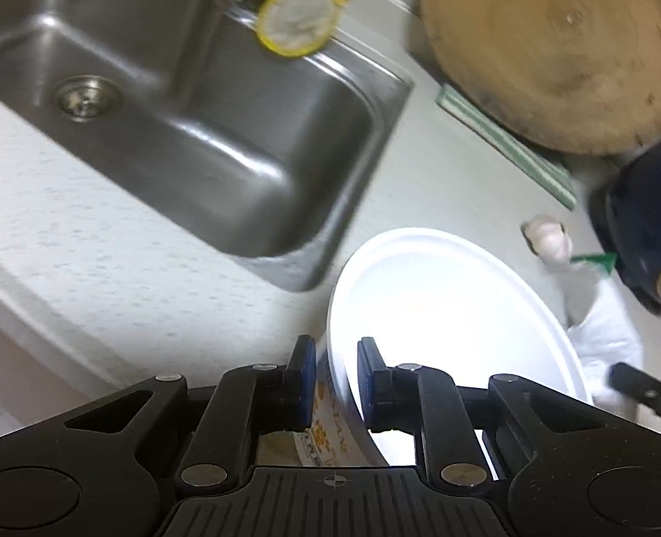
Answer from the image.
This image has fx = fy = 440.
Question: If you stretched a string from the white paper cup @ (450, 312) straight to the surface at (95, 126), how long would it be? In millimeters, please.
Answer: approx 542 mm

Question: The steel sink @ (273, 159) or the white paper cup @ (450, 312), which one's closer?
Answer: Closer: the white paper cup

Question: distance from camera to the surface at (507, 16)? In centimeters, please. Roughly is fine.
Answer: About 46 cm from the camera.

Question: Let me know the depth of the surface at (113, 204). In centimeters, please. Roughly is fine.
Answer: It's about 22 cm away.

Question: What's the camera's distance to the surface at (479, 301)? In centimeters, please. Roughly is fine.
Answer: I'd estimate 20 cm.

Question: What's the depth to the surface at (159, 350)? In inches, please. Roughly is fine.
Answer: 8 in from the camera.

